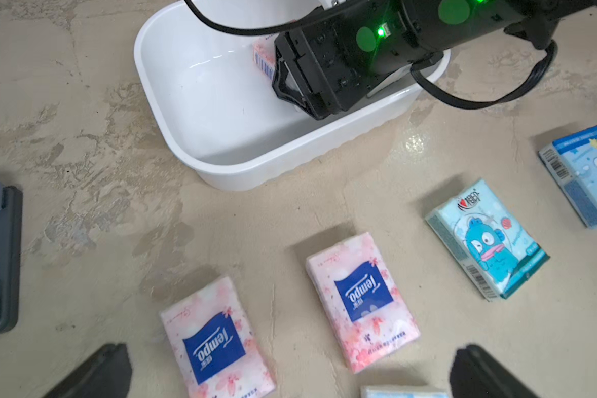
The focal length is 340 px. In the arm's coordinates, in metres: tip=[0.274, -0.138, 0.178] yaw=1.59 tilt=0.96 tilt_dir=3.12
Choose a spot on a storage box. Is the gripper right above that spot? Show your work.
Storage box: at (270, 167)
Going straight down, the gripper lands at: (283, 362)
Gap right in the picture ~ -0.011 m
Gap up in the picture ~ 0.116 m
Picture right, in the arm's axes = (cos(yaw), sin(yaw)) = (cos(1.59), sin(1.59)) = (-0.019, 1.000)
Picture up, in the arm's axes = (-sin(yaw), cos(yaw)) = (-1.000, -0.019)
Move = gap right * picture right + gap up * picture up = -0.011 * (-0.019, 1.000) + 0.116 * (-1.000, -0.019) = (-0.116, -0.013) m
New position = tip + move = (0.274, -0.138) + (-0.116, -0.013) = (0.158, -0.151) m
Distance to move = sqrt((-0.116)**2 + (-0.013)**2) = 0.117 m
Lined up (within 0.02 m)? 0.117 >= 0.02, so no
